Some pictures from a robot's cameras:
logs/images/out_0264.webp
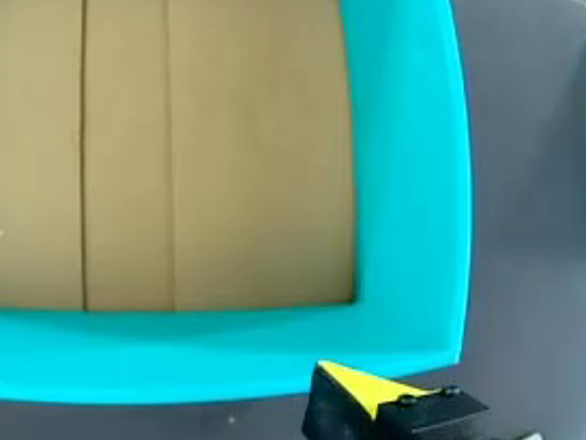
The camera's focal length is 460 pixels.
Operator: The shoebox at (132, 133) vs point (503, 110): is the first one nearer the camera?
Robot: Yes
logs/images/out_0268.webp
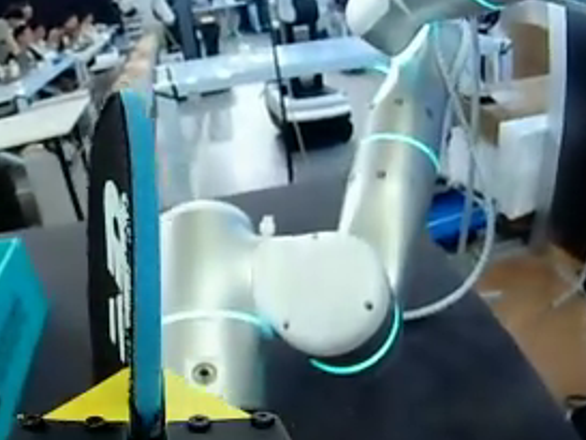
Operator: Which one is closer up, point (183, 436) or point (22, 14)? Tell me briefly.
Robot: Checking point (183, 436) against point (22, 14), the one with less depth is point (183, 436).
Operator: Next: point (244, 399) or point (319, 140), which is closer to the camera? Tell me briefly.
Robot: Out of point (244, 399) and point (319, 140), closest to the camera is point (244, 399).
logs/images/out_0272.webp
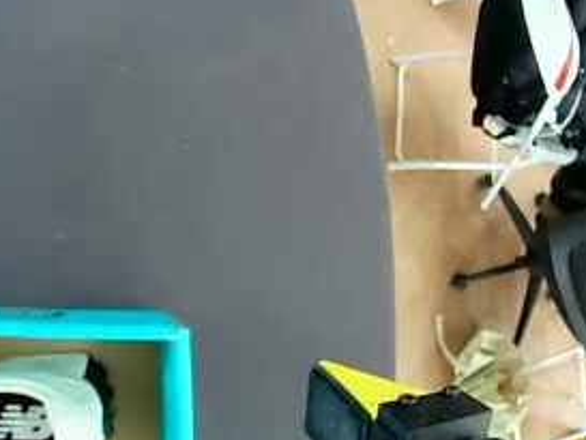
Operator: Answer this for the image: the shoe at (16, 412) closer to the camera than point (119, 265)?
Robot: Yes
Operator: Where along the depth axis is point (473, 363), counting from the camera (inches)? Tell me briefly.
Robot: The camera sees point (473, 363) at a depth of 49.6in.
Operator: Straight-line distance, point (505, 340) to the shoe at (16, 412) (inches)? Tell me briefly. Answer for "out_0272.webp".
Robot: Going straight from point (505, 340) to the shoe at (16, 412) covers 55.9in.
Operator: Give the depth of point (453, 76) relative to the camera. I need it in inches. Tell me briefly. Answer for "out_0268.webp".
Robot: The depth of point (453, 76) is 20.3in.
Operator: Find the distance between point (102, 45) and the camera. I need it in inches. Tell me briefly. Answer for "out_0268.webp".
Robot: The camera is separated from point (102, 45) by 156.8in.
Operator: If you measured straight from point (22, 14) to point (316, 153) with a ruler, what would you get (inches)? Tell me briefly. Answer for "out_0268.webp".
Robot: Between point (22, 14) and point (316, 153), the distance is 137.5in.
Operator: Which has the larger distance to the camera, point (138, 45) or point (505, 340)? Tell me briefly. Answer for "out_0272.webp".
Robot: For point (138, 45) versus point (505, 340), the deeper object is point (505, 340).
